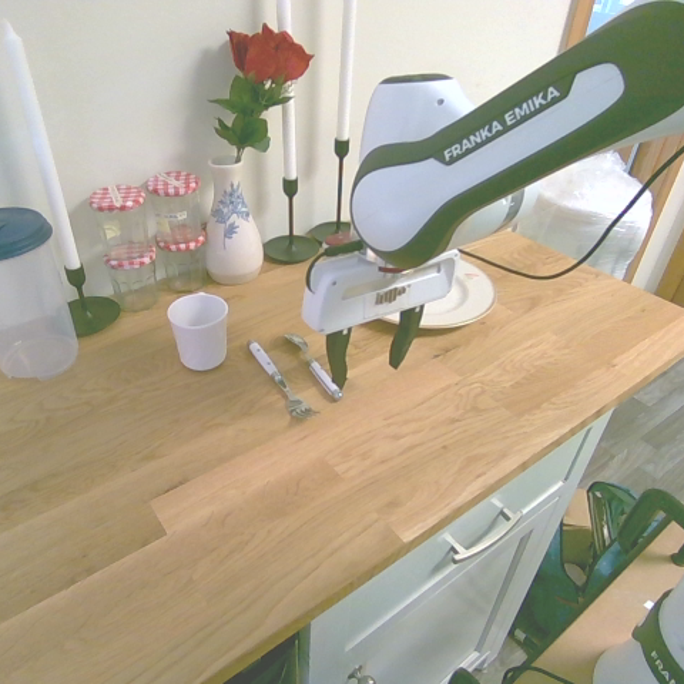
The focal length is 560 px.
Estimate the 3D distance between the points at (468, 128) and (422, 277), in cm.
27.8
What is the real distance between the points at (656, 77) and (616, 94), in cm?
1.9
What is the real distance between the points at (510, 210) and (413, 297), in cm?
19.4
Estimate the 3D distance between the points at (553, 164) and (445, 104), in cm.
16.9
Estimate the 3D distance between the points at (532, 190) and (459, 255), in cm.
16.7
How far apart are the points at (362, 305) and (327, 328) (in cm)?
4.8
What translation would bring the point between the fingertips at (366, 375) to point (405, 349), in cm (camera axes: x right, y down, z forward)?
4.7, -3.3, -0.7
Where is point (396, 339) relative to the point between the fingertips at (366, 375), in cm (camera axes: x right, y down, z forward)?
3.7, -4.5, -0.6
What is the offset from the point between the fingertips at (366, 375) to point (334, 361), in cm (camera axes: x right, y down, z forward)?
-4.6, -2.0, -4.3
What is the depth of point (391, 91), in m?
0.498
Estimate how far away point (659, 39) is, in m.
0.293
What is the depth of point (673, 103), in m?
0.302
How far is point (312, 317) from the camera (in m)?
0.590
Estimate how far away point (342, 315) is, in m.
0.605
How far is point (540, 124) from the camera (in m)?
0.342
